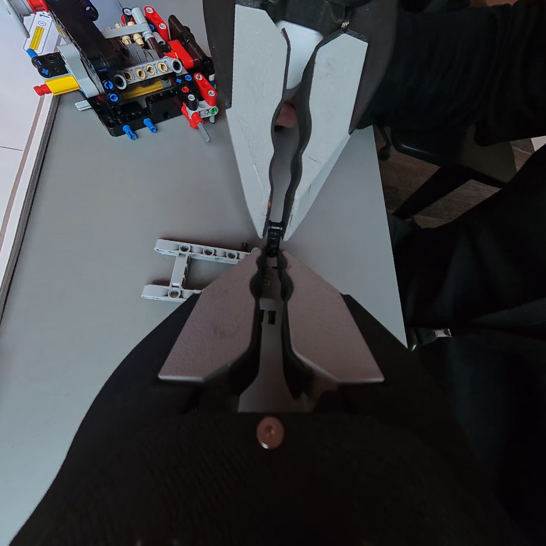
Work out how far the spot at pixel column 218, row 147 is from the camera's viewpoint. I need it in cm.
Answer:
Around 19 cm.
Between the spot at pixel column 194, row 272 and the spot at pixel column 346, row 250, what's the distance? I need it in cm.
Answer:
Around 13 cm.
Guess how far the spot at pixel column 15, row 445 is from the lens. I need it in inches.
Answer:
Around 5 in.
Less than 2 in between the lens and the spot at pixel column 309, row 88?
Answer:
No.
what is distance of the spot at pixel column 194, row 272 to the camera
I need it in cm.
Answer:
Around 16 cm.
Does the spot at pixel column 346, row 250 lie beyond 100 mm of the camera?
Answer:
Yes.
